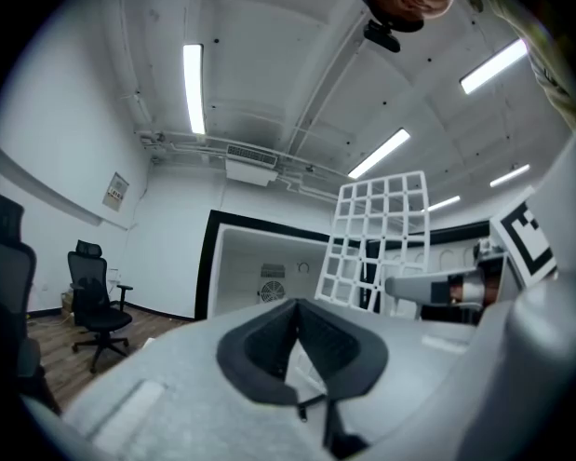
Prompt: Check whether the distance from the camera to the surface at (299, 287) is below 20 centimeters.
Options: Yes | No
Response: No

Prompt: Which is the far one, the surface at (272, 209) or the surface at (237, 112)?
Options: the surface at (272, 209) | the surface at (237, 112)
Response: the surface at (272, 209)

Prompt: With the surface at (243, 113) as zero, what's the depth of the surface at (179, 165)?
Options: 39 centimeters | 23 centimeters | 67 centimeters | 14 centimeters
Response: 67 centimeters

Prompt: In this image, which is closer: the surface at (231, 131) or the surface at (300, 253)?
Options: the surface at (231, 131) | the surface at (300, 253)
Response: the surface at (300, 253)

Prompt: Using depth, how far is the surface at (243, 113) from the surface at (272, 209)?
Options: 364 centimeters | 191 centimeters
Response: 191 centimeters

